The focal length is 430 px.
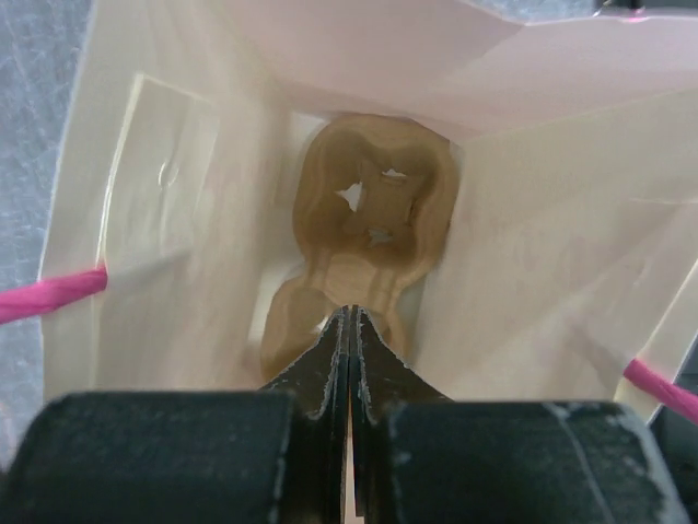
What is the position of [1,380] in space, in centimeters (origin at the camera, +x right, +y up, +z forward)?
(-37.6, -12.8, 46.4)

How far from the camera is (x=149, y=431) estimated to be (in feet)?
0.10

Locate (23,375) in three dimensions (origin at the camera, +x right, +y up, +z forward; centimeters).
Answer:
(-34.6, -12.1, 45.5)

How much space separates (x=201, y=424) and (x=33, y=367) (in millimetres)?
536

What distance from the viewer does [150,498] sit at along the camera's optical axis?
2.9 centimetres

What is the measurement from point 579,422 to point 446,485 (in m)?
0.01

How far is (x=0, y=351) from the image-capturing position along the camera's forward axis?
1.508 ft

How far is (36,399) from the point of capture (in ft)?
1.49

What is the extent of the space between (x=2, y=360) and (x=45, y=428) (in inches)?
22.00

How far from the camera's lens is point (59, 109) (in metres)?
0.41

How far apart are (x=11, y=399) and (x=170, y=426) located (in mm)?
573

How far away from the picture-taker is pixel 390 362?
3.74 inches

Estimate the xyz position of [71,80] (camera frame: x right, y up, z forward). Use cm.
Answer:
(-25.9, 16.9, 40.0)

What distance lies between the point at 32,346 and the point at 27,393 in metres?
0.05

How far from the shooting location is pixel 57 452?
0.03 metres

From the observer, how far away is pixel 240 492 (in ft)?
0.10

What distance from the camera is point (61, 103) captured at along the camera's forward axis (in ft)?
1.33

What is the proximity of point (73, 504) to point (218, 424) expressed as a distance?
0.01 m
